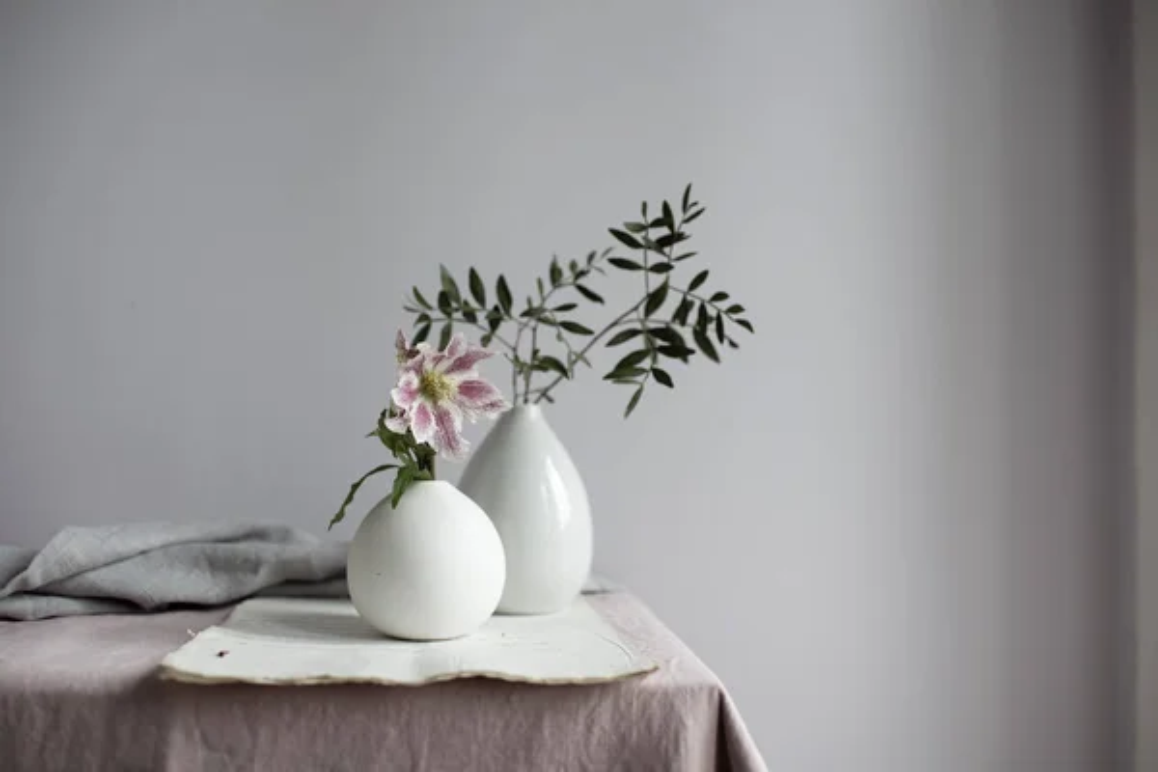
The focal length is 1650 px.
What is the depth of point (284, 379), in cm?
144.1
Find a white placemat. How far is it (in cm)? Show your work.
Location: (392, 661)
Opposite edges: (172, 653), (655, 664)
Span in the image = √((655 - 172)² + (664 - 653)²) = 483 px
Real span ≈ 30.0 cm
Depth = focal length · real span / span in the image = 1650 · 30.0 / 483 = 102.5 cm
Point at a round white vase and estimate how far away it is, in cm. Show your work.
Location: (533, 510)
Opposite edges: (512, 408), (554, 610)
Span in the image = √((554 - 512)² + (610 - 408)²) = 206 px
Real span ≈ 14.8 cm
Depth = focal length · real span / span in the image = 1650 · 14.8 / 206 = 118.5 cm
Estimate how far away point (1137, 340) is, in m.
1.472
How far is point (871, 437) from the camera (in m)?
1.472
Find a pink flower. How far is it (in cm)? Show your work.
Location: (442, 394)
Opposite edges: (419, 441), (469, 344)
Span in the image = √((469 - 419)² + (441 - 344)²) = 109 px
Real span ≈ 7.1 cm
Depth = focal length · real span / span in the image = 1650 · 7.1 / 109 = 107.5 cm
